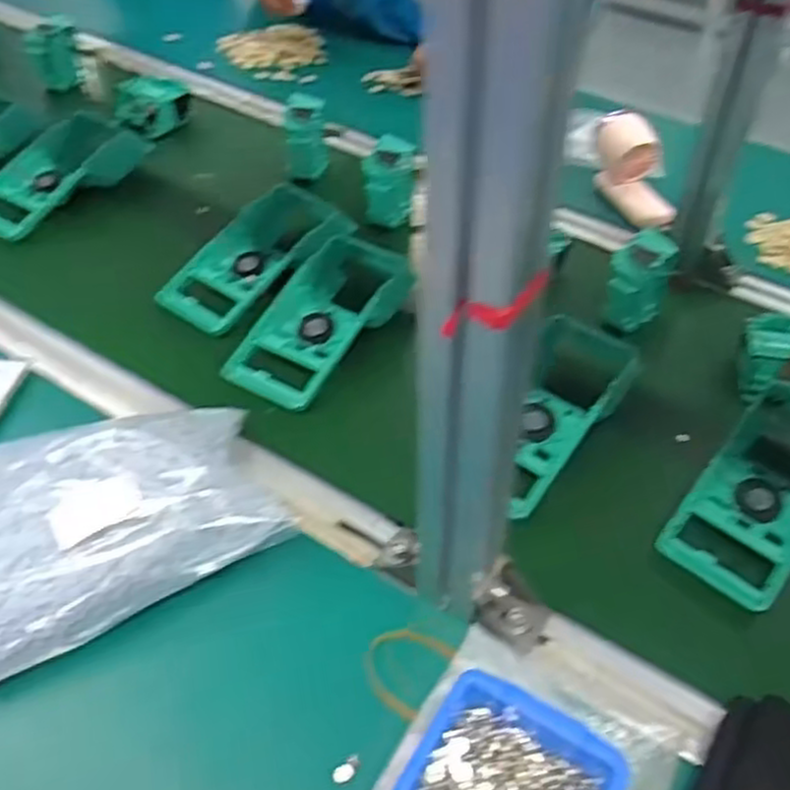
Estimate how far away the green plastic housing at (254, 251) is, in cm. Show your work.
Opposite edges: (176, 317), (321, 198)
True size ≈ 17.8 cm
Apparent size = √((321 − 176)² + (317 − 198)²) = 188 px
Focal length ≈ 760 px
Distance = focal length × true size ÷ apparent size = 760 × 17.8 ÷ 188 = 72.0 cm
